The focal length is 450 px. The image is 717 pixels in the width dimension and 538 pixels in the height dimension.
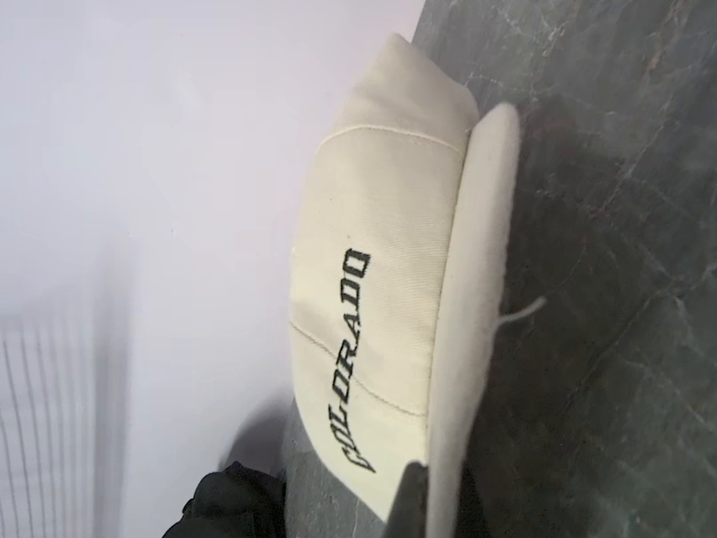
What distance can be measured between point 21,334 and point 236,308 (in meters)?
0.168

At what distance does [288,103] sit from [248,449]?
414mm

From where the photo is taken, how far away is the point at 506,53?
199 mm

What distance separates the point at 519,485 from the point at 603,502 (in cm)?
4.2

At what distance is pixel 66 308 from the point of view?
41.7 cm

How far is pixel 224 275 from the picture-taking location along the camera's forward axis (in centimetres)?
41.3

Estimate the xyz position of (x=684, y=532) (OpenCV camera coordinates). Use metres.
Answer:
(0.091, 0.069, 0.118)

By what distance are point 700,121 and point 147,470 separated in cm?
62.4

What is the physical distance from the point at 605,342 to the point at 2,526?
0.687 m

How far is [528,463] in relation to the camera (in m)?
0.175

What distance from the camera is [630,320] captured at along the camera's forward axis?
0.135 m

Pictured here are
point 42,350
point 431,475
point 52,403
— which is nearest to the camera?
point 431,475

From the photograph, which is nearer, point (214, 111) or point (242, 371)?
point (214, 111)

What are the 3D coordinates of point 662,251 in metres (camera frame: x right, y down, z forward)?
(0.094, -0.005, 0.125)

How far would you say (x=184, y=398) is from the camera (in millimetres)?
509

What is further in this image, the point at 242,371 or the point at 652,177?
the point at 242,371

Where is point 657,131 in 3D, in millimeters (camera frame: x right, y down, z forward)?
(95, -41, 127)

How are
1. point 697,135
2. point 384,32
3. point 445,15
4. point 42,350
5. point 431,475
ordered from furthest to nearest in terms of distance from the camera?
point 42,350 → point 384,32 → point 445,15 → point 697,135 → point 431,475

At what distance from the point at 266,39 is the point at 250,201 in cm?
11.8

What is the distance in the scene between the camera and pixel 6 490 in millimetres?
550

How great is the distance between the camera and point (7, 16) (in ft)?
0.903

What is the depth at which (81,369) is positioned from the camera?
1.515ft

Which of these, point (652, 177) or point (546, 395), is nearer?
point (652, 177)
